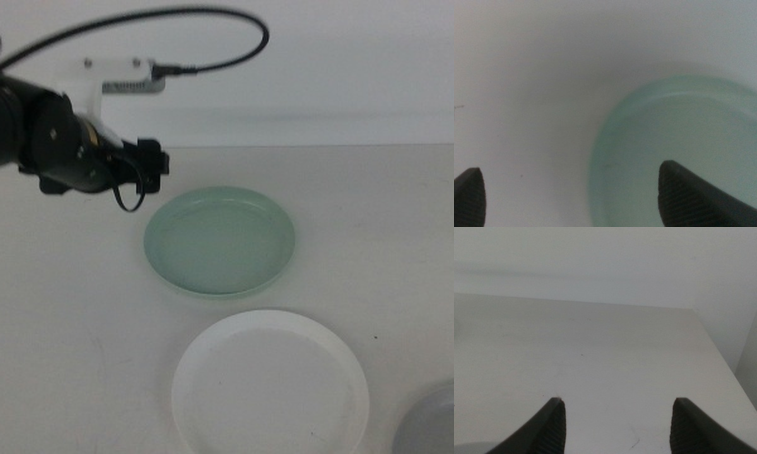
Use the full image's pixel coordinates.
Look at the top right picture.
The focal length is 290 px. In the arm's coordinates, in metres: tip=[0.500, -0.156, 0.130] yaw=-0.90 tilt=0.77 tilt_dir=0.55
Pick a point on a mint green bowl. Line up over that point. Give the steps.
Mint green bowl: at (678, 142)
Going straight down, the gripper lands at: (561, 202)
Error right in the image ≈ 0.091 m
Error up in the image ≈ 0.042 m
Image right, in the arm's axes = (cos(yaw), sin(yaw)) = (cos(-0.90), sin(-0.90)) = (0.622, -0.783)
Image up, in the arm's axes = (-sin(yaw), cos(yaw)) = (0.783, 0.622)
Move = error right × image right + error up × image up = 0.091 × (0.622, -0.783) + 0.042 × (0.783, 0.622) = (0.089, -0.045) m
New position = tip + move = (0.500, -0.156) + (0.089, -0.045) = (0.589, -0.201) m
Distance to move = √(0.089² + (-0.045)²) = 0.100 m
Lined up to begin with (within 0.02 m)? 0.100 ≥ 0.02, so no
